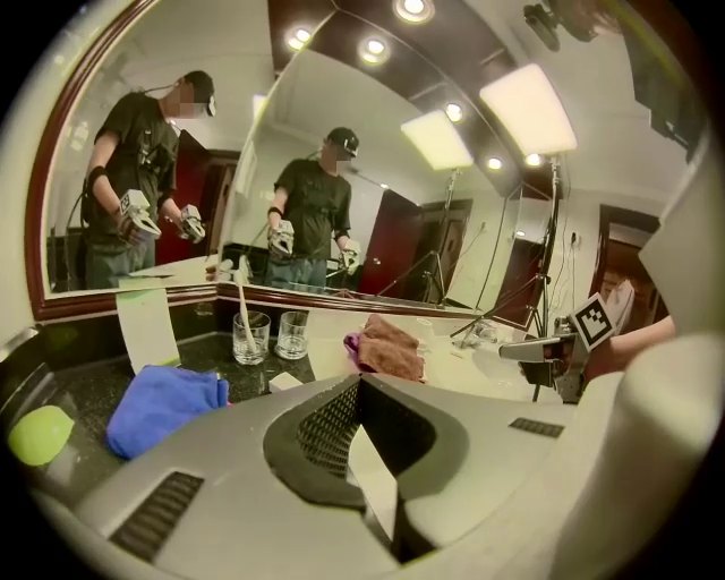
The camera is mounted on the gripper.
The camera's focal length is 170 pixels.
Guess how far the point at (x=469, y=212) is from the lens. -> About 1.52 metres
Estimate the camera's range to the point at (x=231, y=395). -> About 0.22 metres
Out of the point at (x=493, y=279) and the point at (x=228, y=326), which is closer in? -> The point at (x=228, y=326)
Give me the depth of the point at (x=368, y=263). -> About 2.01 metres
